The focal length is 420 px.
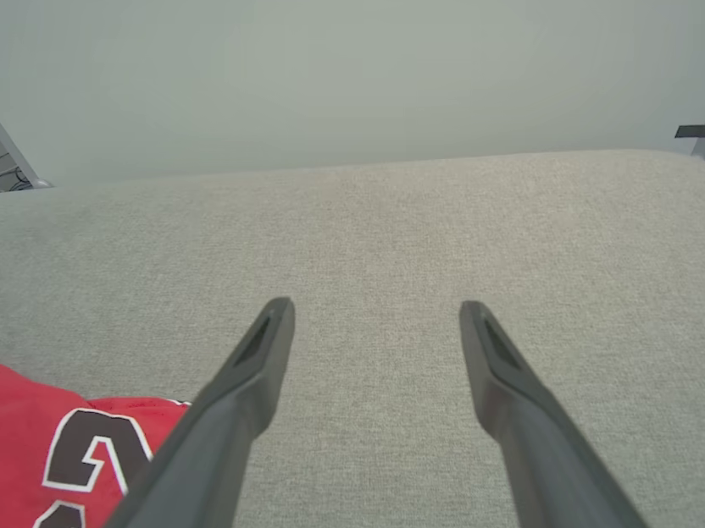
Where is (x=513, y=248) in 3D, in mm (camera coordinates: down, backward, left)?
(-13, -334, -130)

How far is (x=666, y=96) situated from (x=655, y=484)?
0.600 meters

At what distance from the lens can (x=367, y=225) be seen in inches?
14.83

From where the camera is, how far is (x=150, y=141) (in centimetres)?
74.3

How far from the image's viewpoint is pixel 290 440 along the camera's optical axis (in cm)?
24.0

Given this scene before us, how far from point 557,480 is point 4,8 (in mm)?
879

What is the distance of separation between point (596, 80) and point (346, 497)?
2.075ft

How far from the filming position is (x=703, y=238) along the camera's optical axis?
0.329 meters

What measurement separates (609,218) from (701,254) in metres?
0.072

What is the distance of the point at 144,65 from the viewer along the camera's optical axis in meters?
0.648

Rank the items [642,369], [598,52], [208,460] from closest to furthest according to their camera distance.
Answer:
[208,460]
[642,369]
[598,52]

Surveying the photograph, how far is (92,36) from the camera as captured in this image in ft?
2.053

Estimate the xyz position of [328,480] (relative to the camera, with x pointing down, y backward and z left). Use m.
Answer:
(0.117, -0.222, 0.013)

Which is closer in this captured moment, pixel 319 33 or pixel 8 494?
pixel 8 494

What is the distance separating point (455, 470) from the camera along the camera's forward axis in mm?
218

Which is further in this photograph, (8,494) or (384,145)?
(384,145)

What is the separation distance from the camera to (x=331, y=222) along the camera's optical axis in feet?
1.270

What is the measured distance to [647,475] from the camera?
204 millimetres

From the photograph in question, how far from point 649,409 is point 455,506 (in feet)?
0.410

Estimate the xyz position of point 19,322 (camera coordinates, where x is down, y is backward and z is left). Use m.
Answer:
(0.048, -0.337, 0.271)

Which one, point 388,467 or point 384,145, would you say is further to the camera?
point 384,145

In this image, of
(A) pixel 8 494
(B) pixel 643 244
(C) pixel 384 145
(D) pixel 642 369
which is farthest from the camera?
(C) pixel 384 145

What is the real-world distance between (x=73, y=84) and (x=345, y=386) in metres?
0.722
